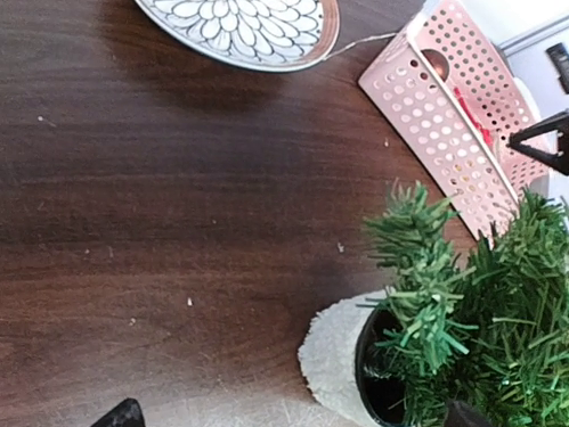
Which one is more in the foreground, pixel [310, 386] or pixel [382, 411]?
a. pixel [382, 411]
b. pixel [310, 386]
=> a
distance camera pixel [75, 394]
a. 26.0 centimeters
b. 18.1 centimeters
c. 37.3 centimeters
d. 53.4 centimeters
=> b
Which is further off, pixel [11, 278] or pixel [366, 232]?
a. pixel [11, 278]
b. pixel [366, 232]
=> b
Tell me the distance from the viewpoint to pixel [208, 158].
a. 12.0 centimeters
b. 26.5 centimeters
c. 5.5 centimeters
=> b
What's the distance from my viewpoint to pixel [35, 49]?
a. 9.8 centimeters
b. 21.0 centimeters
=> b
dist pixel [11, 278] to pixel [35, 49]?
a. 15.3 centimeters
b. 24.3 centimeters
=> a
